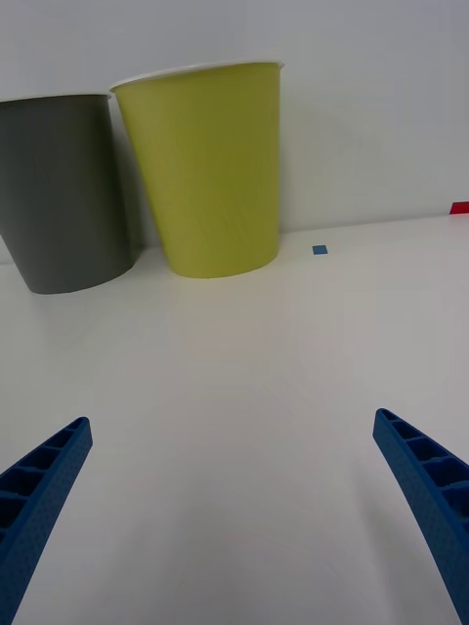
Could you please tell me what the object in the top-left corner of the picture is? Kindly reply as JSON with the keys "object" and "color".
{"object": "tapered cup- or bin-shaped container", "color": "dark gray"}

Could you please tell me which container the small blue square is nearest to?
The yellow-green container

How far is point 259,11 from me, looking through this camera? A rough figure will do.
49 cm

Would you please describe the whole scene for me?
Two tapered containers, one dark gray and one yellow-green, stand side by side on a white surface in front of a pale wall. A small blue square lies on the surface, and a bit of red shows at the right edge. Two blue gripper fingers reach in from the lower left and lower right.

